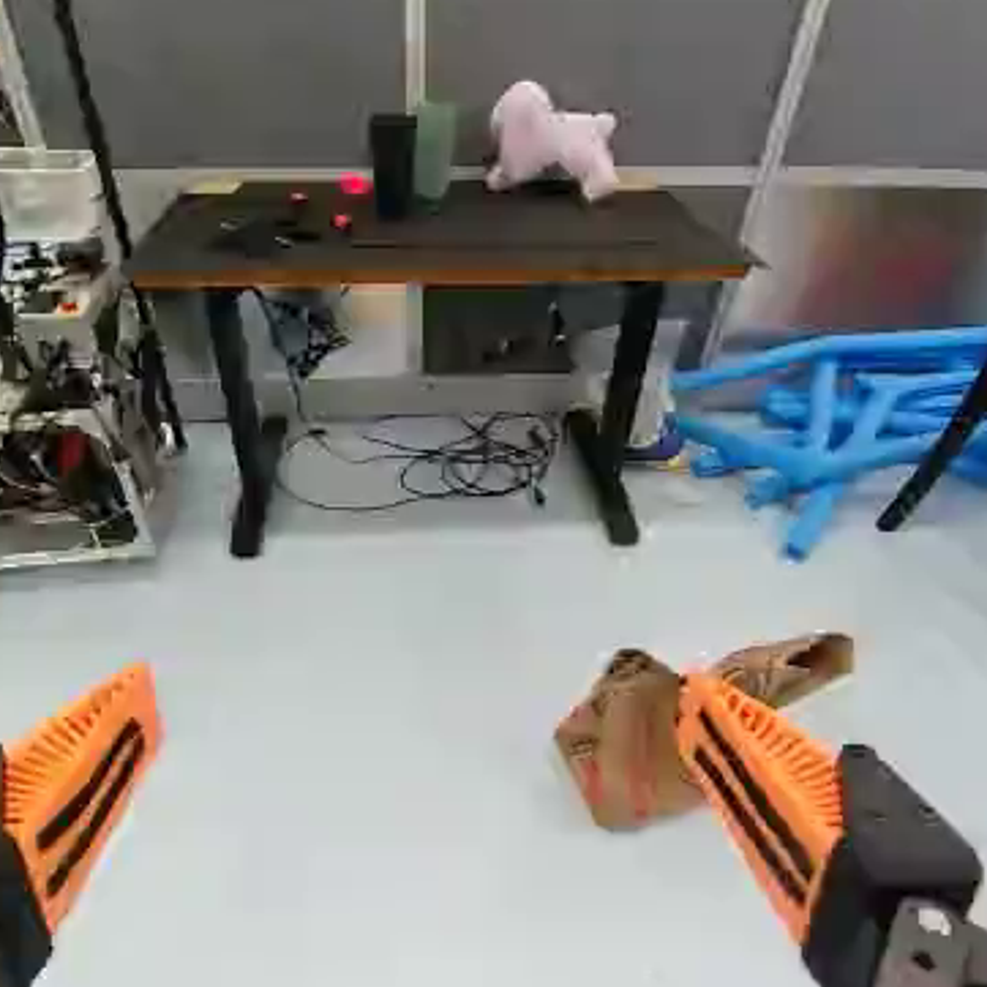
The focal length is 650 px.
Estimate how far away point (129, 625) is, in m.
1.34
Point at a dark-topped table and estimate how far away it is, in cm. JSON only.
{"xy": [685, 244], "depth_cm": 115.7}
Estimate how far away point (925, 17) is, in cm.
130.0
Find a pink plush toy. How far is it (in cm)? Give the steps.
Pixel: (554, 140)
Edges: (490, 132), (609, 146)
Apparent size = √((609 − 490)² + (146 − 132)²) = 120 px
True size ≈ 24.6 cm
Distance = focal length × true size / apparent size = 650 × 24.6 / 120 = 133.3 cm
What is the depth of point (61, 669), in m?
1.26
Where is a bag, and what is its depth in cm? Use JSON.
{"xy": [625, 745], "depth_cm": 92.5}
